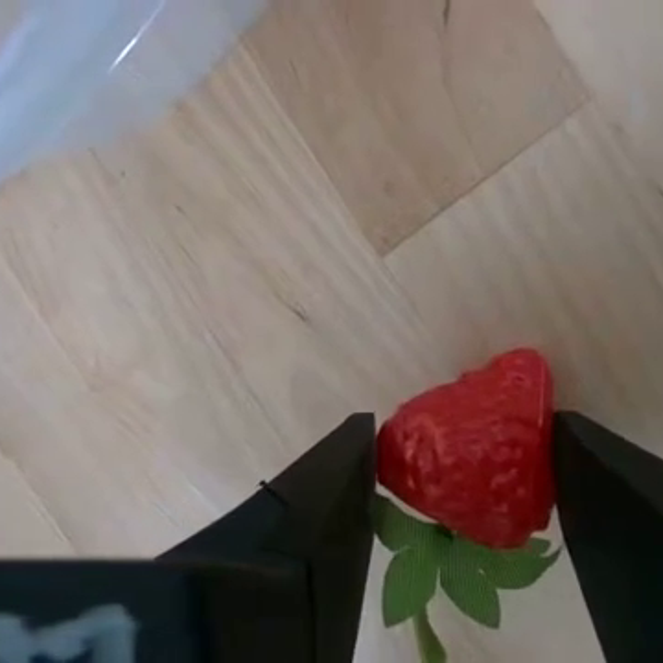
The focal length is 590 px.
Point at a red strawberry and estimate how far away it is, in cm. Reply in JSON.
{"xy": [466, 433], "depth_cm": 9.6}
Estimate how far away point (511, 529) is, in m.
0.096
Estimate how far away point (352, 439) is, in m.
0.091
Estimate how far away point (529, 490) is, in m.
0.096
